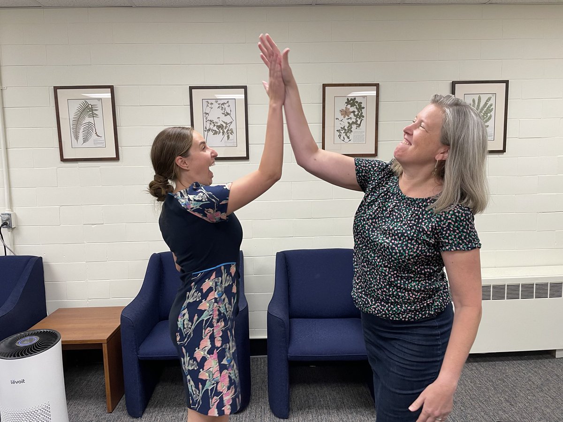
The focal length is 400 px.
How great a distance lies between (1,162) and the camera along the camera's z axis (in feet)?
9.54

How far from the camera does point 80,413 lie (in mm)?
2471

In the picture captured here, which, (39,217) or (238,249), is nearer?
(238,249)

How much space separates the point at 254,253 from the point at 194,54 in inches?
61.2

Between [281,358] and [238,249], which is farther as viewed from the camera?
[281,358]

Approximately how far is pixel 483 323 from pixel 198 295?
2392mm

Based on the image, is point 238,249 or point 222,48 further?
point 222,48

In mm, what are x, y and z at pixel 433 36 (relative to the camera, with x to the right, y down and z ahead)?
(1138, -1306, 2953)

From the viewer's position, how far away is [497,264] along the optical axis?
3.18 meters

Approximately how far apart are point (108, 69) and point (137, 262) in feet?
4.76

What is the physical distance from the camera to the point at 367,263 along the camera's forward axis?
1.33 meters

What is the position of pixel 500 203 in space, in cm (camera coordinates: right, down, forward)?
(173, -6, 312)

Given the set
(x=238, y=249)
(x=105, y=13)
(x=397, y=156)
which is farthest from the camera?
(x=105, y=13)

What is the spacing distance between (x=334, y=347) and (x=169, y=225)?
4.63ft

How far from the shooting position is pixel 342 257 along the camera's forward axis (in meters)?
2.92

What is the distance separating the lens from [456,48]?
2.97 metres

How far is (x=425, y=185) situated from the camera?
4.23 ft

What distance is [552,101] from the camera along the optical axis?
9.95ft

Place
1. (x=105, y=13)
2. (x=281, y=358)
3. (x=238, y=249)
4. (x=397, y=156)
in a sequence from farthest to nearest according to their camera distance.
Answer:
(x=105, y=13)
(x=281, y=358)
(x=238, y=249)
(x=397, y=156)

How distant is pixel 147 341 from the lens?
8.12 ft

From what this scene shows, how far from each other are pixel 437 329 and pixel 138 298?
1.99 m

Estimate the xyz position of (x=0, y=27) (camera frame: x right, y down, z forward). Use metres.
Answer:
(-2.01, -1.31, 2.82)

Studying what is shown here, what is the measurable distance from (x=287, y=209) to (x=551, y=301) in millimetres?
2082
